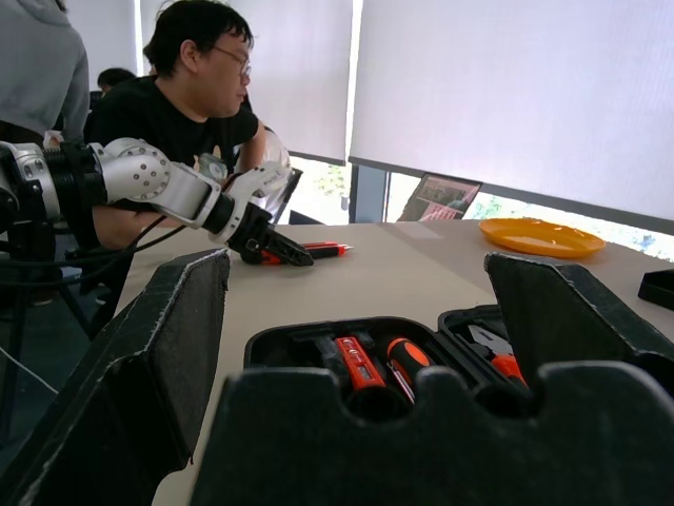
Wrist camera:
What depth does the camera see pixel (268,346) at?
a) 57 cm
b) 31 cm

b

Of the two, pixel (603,303) and pixel (559,226), which one is farther back?
a) pixel (559,226)
b) pixel (603,303)

a

Range to pixel (610,355)?
a) 3 cm
b) 23 cm
c) 12 cm
d) 6 cm

d

From the camera's point of view, is pixel (527,259) or pixel (101,162) farther away?
a) pixel (527,259)
b) pixel (101,162)

b

how far is it pixel (157,81) to pixel (610,355)
a) 100 cm
b) 204 cm

a

How far does the camera sit from pixel (157,81)?
a) 89 cm
b) 57 cm
c) 24 cm
d) 37 cm

a

distance from pixel (527,259) to pixel (559,226)?
a) 73 cm
b) 44 cm
c) 27 cm

a

What is the true 3D distance from pixel (603,303) to pixel (268,346)?
a) 6 cm
b) 27 cm
c) 13 cm
d) 54 cm

b

